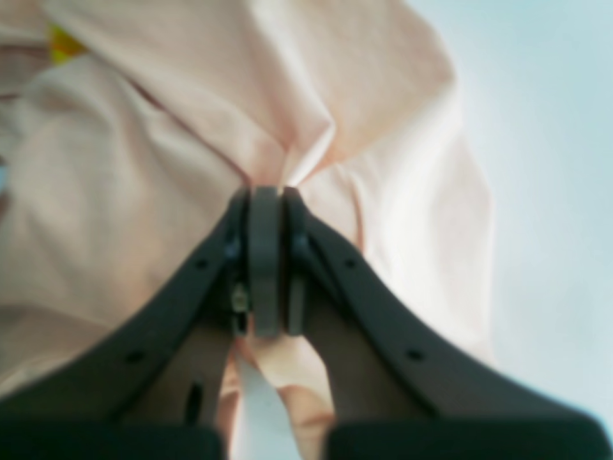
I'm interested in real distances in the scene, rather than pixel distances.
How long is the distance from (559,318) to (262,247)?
5.59 inches

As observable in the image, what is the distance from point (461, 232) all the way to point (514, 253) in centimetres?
2.6

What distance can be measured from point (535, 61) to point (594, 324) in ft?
0.423

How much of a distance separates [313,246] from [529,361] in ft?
0.416

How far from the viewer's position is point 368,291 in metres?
0.076

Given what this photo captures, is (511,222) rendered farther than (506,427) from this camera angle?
Yes

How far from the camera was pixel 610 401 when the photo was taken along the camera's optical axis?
0.150 meters

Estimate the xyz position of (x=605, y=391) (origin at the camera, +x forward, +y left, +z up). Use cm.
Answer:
(15.1, -12.1, -6.6)

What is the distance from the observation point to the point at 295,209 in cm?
10.0

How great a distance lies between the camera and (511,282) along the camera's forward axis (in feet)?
0.541

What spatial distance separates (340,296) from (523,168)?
0.145m

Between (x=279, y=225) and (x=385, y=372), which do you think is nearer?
(x=385, y=372)

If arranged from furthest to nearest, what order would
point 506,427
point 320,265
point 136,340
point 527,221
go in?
point 527,221 → point 320,265 → point 136,340 → point 506,427

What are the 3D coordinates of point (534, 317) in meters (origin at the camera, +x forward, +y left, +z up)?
(0.161, -0.099, -0.038)

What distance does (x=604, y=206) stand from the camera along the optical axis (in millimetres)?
165

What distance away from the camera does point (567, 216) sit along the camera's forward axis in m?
0.167

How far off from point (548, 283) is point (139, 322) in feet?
0.556

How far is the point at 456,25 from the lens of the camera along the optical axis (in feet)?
0.665

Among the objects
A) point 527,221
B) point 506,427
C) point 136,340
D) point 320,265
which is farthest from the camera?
point 527,221

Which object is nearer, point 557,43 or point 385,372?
point 385,372

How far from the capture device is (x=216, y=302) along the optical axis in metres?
0.077

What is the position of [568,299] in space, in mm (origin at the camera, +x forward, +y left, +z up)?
(160, -113, -30)

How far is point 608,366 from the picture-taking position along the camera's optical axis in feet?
0.501
